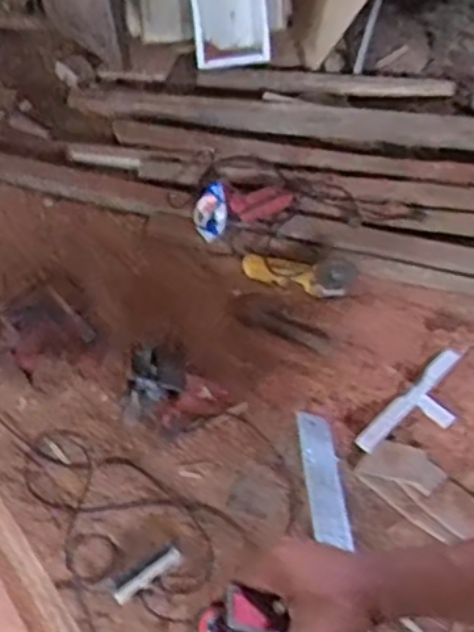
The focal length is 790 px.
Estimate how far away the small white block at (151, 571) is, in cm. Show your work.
Edge pixels: (112, 597), (179, 550)
True span ≈ 17.1 cm
Span in the image = √((179 - 112)² + (597 - 550)²) = 82 px
Depth = focal length × true span / span in the image = 790 × 17.1 / 82 = 164.7 cm
